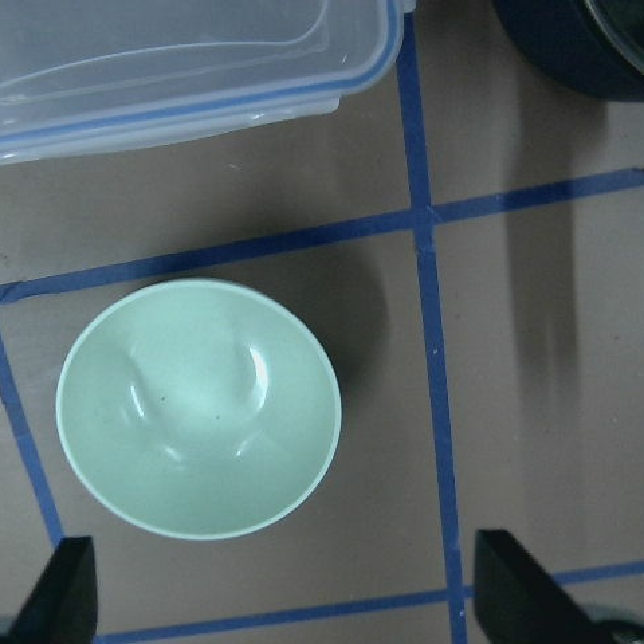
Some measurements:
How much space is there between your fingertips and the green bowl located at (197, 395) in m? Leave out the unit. 0.191
